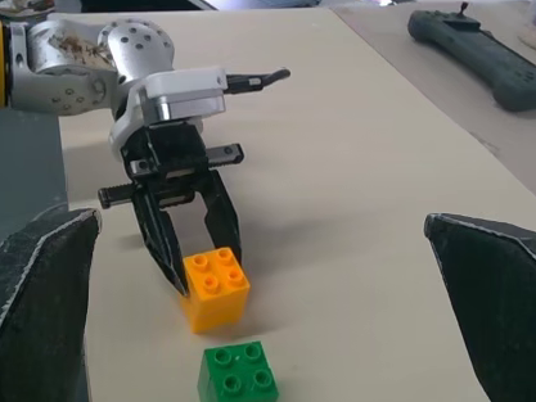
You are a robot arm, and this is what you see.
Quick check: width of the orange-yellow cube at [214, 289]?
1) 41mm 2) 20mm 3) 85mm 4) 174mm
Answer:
1
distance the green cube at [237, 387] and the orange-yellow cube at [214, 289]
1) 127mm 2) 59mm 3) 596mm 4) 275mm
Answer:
2
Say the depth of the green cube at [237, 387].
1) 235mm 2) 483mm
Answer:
1
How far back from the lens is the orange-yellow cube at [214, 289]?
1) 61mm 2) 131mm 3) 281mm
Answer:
3
